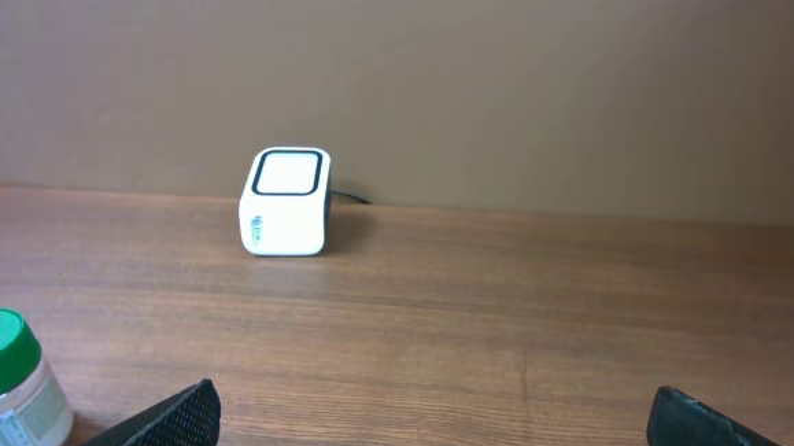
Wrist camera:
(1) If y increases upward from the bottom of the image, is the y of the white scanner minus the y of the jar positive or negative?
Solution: Positive.
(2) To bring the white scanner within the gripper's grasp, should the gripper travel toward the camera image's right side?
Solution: No.
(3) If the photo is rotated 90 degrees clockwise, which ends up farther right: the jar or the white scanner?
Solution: The white scanner.
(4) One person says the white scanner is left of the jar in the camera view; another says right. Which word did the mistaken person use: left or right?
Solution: Left.
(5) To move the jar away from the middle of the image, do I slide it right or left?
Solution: Left.
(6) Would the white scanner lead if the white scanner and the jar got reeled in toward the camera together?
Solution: No.
